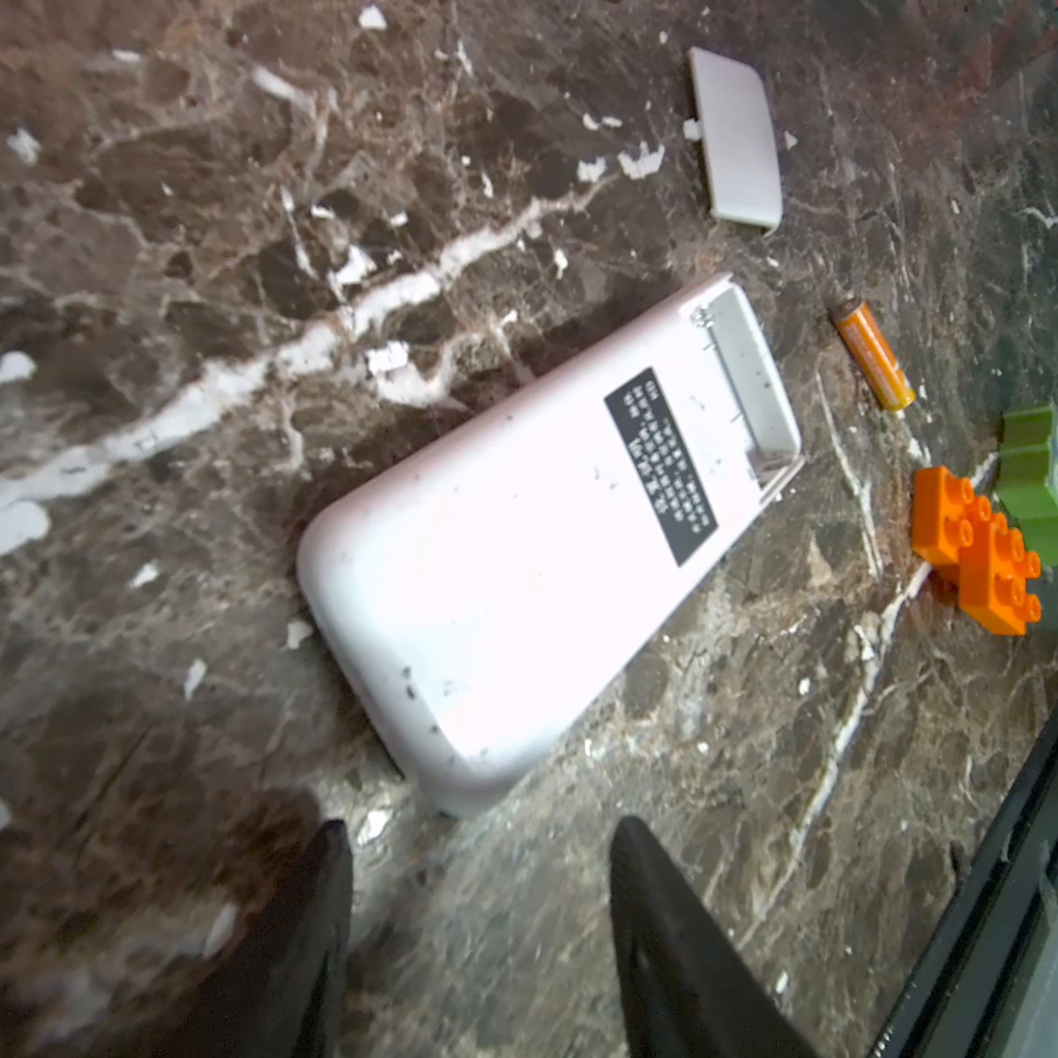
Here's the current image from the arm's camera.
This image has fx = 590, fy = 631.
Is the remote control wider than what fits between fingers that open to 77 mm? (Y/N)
N.
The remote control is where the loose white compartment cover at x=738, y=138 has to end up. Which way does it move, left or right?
Left.
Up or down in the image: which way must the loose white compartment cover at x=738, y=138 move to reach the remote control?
Down.
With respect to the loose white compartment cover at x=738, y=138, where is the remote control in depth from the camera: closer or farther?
Closer.
